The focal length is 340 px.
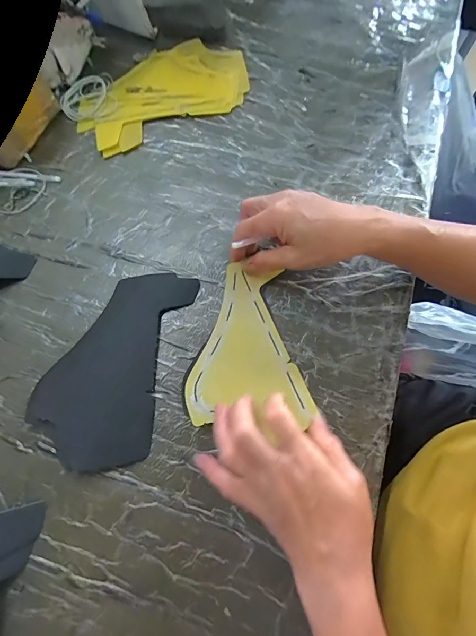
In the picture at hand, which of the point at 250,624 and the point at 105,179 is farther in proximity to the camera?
the point at 105,179

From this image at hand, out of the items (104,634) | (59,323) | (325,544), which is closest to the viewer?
(325,544)

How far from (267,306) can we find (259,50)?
0.357m

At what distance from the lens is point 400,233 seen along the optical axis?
0.284m

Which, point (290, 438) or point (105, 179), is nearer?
point (290, 438)

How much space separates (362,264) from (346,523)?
23.6 centimetres

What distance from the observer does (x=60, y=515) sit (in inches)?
11.36

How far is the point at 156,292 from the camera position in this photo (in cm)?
35.4

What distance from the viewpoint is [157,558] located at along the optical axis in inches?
11.06

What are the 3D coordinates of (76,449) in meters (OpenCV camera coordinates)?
(-0.143, 0.116, 0.300)

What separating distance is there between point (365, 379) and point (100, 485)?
0.842 feet

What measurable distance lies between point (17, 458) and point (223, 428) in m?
0.196

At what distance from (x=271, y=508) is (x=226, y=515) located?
0.062m

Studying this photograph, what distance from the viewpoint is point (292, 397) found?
307 millimetres

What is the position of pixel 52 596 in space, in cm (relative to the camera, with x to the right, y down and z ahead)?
(-14.9, 22.3, 27.3)

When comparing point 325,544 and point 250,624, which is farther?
point 250,624

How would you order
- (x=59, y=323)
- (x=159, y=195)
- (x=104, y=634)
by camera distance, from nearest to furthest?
(x=104, y=634), (x=59, y=323), (x=159, y=195)

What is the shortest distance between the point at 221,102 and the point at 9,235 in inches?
11.62

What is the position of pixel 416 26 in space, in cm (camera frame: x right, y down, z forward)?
(23.7, -38.6, 45.1)

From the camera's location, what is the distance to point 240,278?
35.0cm

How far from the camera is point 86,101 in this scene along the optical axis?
1.395ft

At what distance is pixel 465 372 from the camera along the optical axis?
625 mm

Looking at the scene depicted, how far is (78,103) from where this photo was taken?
427 mm
